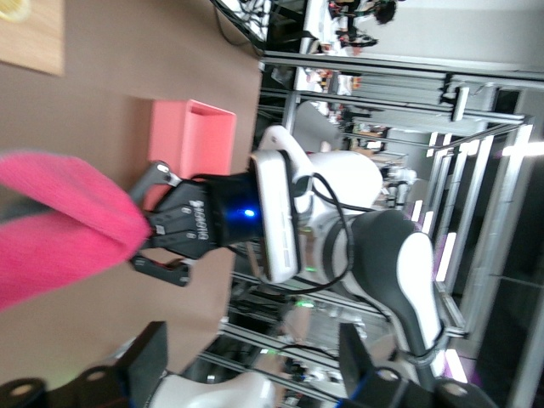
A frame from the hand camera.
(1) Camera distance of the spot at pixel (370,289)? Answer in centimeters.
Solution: 35.2 cm
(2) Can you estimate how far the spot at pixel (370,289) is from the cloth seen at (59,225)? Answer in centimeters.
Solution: 29.5 cm
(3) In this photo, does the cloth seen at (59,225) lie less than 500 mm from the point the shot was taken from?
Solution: yep
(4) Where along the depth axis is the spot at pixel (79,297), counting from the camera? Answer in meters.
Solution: 0.672 m
